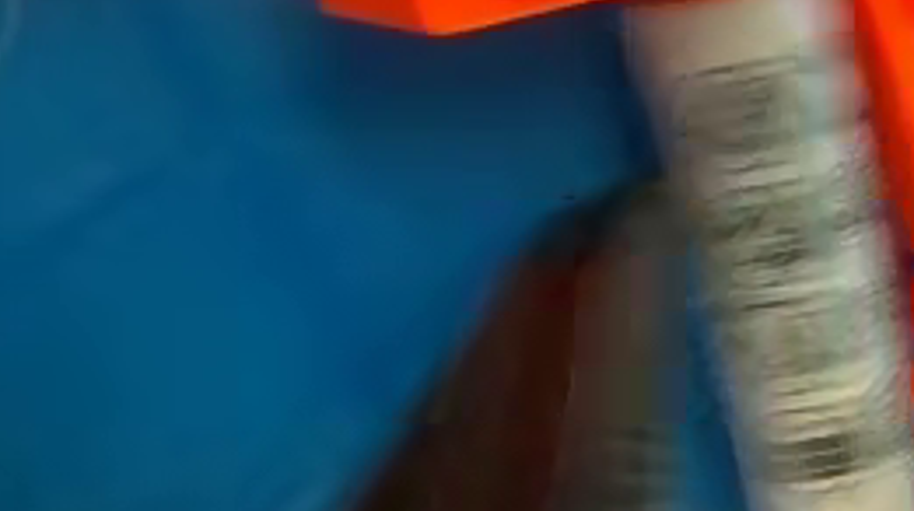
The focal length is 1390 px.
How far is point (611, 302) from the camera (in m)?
0.074
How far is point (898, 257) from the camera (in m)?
0.110
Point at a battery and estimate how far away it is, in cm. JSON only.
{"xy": [744, 57], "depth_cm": 9.6}
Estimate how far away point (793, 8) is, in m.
0.097
